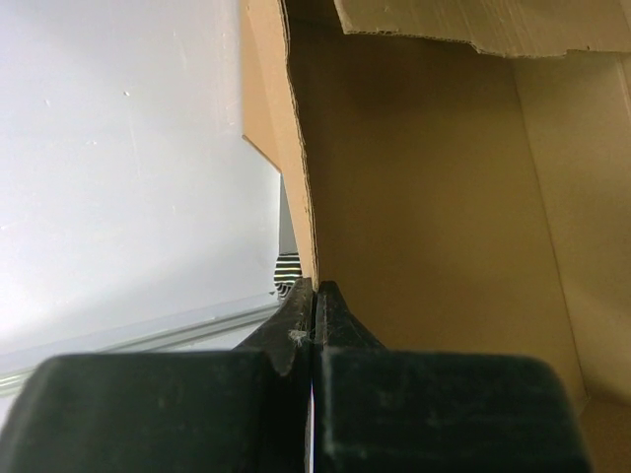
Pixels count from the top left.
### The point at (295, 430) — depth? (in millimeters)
It's roughly 63 millimeters from the lens.

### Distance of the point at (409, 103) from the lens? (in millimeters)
It's about 214 millimeters away.

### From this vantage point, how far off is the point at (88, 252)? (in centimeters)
65.7 centimeters, roughly.

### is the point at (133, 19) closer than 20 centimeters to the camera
No

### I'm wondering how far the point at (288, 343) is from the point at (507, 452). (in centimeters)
They're about 5.9 centimeters apart.

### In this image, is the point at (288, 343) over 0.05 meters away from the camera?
Yes

